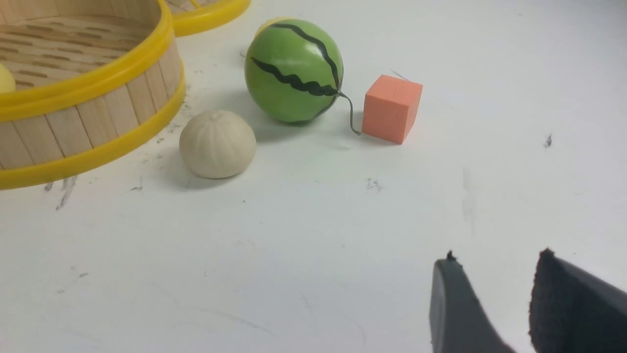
depth at point (542, 190) ... 31 centimeters
point (71, 255) distance from viewpoint ... 26 centimeters
depth at point (551, 187) ... 31 centimeters
point (219, 314) distance to camera ... 24 centimeters
range to point (140, 107) ... 32 centimeters
camera depth of point (181, 253) ... 27 centimeters
point (161, 44) distance to camera ... 33 centimeters
